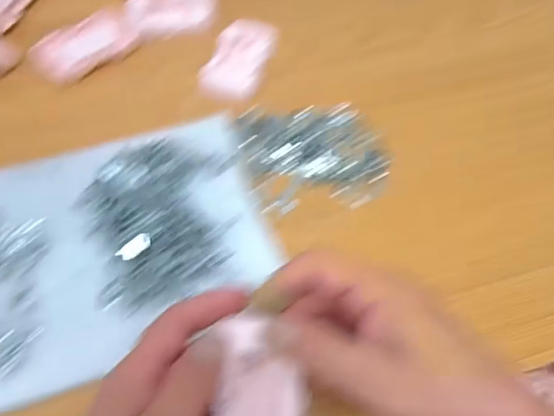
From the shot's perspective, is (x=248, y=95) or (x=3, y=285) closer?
(x=3, y=285)

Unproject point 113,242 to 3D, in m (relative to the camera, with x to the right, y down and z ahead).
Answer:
(-0.122, 0.026, 0.326)

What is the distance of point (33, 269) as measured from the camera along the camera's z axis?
1.057 ft

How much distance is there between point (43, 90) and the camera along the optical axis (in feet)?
1.374

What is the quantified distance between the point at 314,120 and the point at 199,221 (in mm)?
146

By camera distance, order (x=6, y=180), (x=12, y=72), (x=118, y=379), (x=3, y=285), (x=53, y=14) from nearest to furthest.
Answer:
1. (x=118, y=379)
2. (x=3, y=285)
3. (x=6, y=180)
4. (x=12, y=72)
5. (x=53, y=14)

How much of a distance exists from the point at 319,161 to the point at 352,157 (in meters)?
0.027

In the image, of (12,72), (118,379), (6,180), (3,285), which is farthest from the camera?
(12,72)

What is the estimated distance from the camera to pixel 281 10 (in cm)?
49.7

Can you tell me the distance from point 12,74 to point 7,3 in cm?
9.5

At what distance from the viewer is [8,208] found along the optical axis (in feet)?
1.117

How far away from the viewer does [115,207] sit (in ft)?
1.109

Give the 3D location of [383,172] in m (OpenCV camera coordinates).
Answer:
(0.090, -0.030, 0.398)

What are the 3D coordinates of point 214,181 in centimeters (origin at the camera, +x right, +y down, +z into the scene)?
(-5.2, -2.1, 36.8)

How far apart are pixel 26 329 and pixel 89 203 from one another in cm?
10.1

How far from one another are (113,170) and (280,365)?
0.207 m

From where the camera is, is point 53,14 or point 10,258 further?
point 53,14

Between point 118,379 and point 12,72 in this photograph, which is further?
point 12,72

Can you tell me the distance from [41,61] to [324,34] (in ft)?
0.960

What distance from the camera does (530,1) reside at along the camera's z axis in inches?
20.81

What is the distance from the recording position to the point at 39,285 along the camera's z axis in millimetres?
316

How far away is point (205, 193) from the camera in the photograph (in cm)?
35.8

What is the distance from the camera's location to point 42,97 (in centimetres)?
41.7
